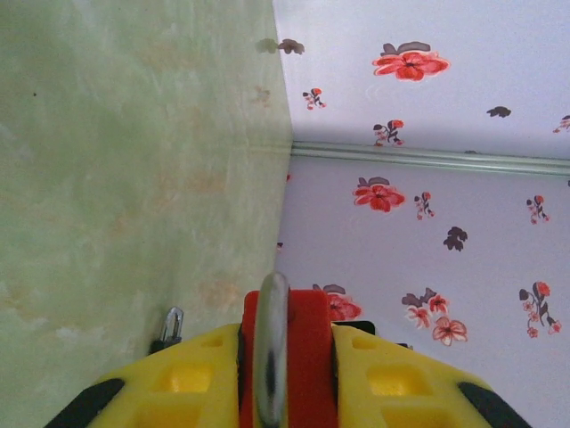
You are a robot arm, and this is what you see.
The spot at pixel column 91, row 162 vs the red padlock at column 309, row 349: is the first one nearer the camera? No.
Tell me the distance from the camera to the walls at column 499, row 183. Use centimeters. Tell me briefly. 79.8 cm, roughly.
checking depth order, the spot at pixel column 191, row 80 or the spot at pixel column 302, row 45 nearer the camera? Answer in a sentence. The spot at pixel column 191, row 80 sits closer.
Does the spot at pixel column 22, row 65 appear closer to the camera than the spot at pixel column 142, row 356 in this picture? Yes.
